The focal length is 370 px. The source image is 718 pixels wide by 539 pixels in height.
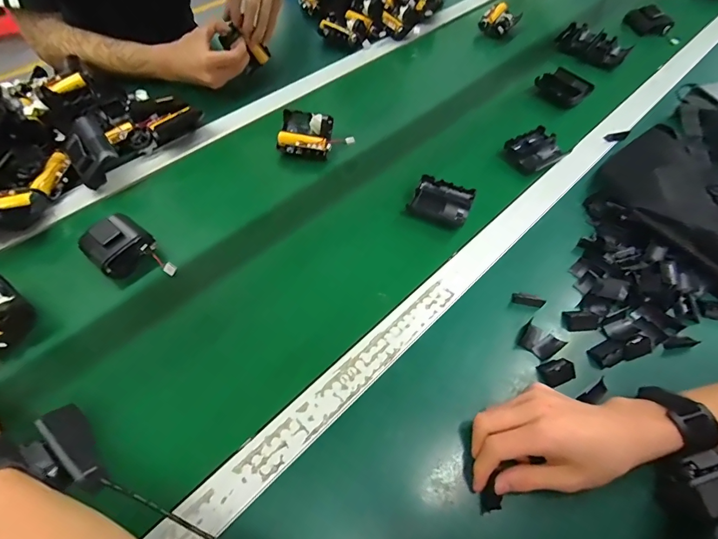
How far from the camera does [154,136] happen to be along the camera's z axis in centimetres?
56.1

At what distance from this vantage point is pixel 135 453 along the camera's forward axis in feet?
1.37

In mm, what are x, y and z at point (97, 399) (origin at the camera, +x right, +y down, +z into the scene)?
(-294, 146, 420)

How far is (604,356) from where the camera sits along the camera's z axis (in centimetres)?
39.7

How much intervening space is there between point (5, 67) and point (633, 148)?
279.2cm

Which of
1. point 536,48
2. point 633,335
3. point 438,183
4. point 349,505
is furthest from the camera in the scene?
point 536,48

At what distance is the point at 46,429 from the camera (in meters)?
0.29

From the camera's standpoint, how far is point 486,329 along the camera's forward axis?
0.62 metres

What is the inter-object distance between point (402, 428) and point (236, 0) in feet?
2.49

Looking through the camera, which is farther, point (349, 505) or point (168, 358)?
point (349, 505)

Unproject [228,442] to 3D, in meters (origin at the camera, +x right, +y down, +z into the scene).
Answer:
(-0.162, 0.216, 0.465)

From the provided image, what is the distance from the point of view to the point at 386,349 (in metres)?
0.40

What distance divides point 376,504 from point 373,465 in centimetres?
5.6

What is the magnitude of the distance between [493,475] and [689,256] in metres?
0.36

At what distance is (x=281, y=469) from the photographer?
34.1cm

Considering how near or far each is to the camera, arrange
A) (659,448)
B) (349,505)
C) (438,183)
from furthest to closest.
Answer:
(349,505) → (438,183) → (659,448)

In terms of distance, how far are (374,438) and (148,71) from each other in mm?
728

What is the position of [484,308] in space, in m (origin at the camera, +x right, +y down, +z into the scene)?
(0.206, 0.064, 0.613)

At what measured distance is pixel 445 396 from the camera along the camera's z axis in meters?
0.66

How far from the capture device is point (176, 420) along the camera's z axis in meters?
0.45

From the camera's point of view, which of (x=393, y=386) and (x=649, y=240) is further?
(x=393, y=386)

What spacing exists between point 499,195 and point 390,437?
477mm

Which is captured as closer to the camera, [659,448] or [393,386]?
[659,448]
